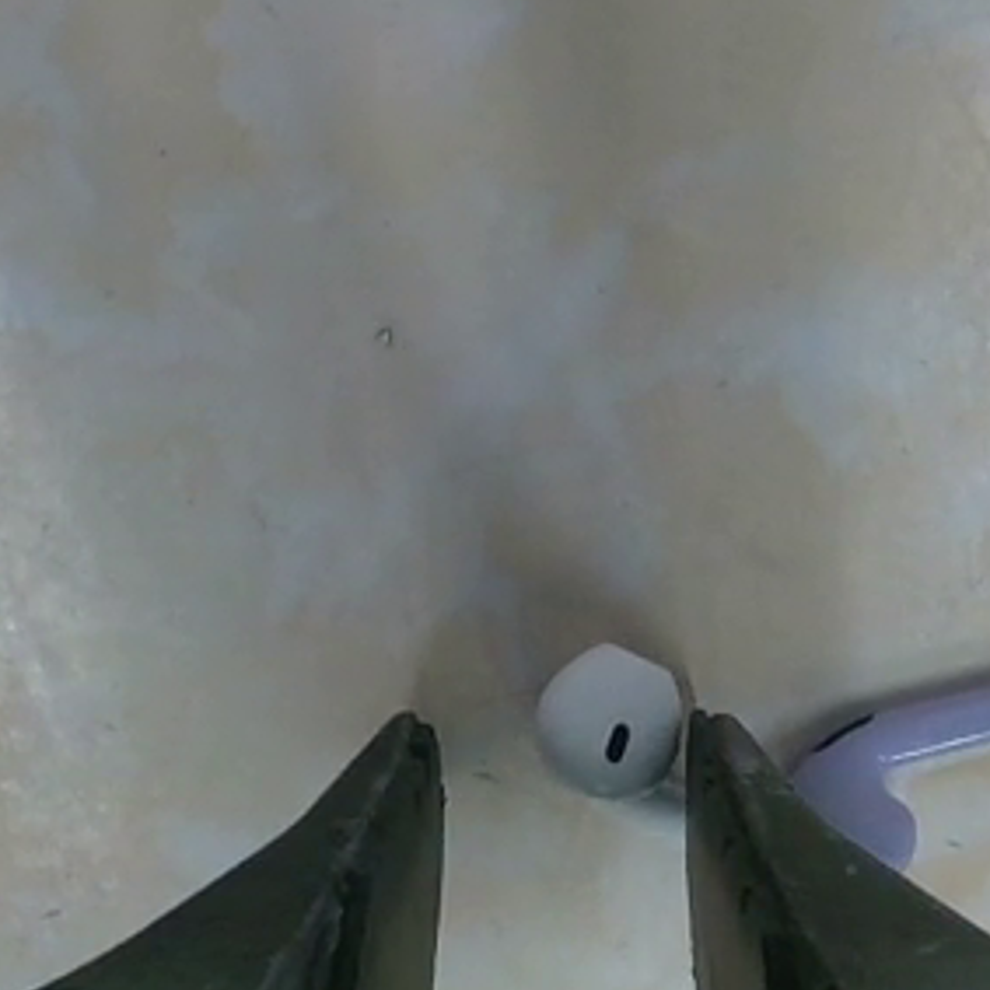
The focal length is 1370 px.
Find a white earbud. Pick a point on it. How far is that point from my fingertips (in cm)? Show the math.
Where the fingertips would meet: at (568, 752), depth ≈ 14.9 cm
White earbud: at (606, 722), depth ≈ 14.3 cm
Ahead = object depth − fingertip depth = 14.3 − 14.9 = -0.6 cm
Right of the fingertips ≈ 0.4 cm
Down from the fingertips ≈ -0.4 cm
Total distance = √(ahead² + right² + down²) = √((-0.6)² + 0.4² + (-0.4)²) = 0.8 cm
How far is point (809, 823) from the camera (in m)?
0.111
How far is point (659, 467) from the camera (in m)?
0.141
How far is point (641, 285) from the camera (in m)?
0.134
